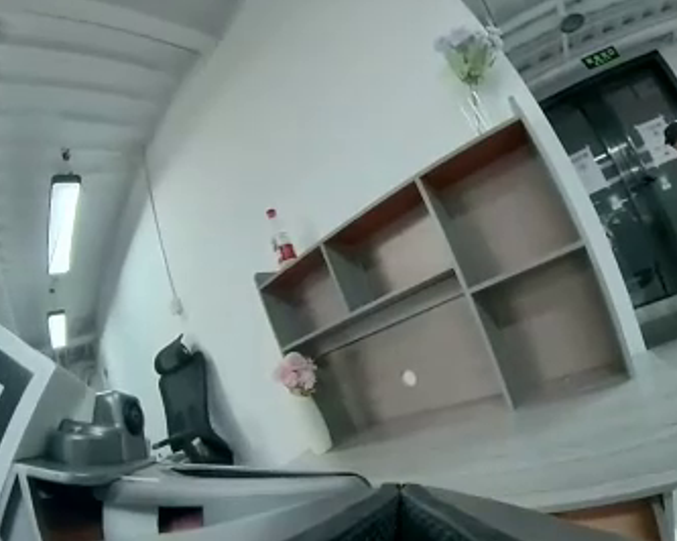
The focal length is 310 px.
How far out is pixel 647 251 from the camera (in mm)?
2022

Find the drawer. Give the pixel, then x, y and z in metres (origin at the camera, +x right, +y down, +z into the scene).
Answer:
(623, 523), at (0.310, 0.273, 0.173)

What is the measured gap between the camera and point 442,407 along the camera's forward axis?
74.5cm

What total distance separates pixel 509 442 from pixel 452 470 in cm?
11.0

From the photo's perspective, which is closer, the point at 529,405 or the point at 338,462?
the point at 529,405

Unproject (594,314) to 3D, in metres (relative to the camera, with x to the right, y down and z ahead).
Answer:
(0.549, 0.074, 0.517)

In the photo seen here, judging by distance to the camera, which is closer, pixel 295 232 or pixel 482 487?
pixel 482 487

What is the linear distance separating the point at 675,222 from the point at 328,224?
3215mm

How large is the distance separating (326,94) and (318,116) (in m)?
0.080

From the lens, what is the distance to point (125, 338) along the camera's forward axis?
277.6 centimetres

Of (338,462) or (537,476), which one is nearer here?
(537,476)

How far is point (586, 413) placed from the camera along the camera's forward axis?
359 millimetres

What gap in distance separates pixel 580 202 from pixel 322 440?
0.919 meters

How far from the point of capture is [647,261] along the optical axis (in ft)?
6.620

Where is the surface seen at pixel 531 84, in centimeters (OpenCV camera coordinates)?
(173.6, -189.1, 245.6)

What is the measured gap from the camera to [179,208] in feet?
5.707

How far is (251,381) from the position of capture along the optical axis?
1.336m

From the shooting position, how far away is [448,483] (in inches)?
14.69
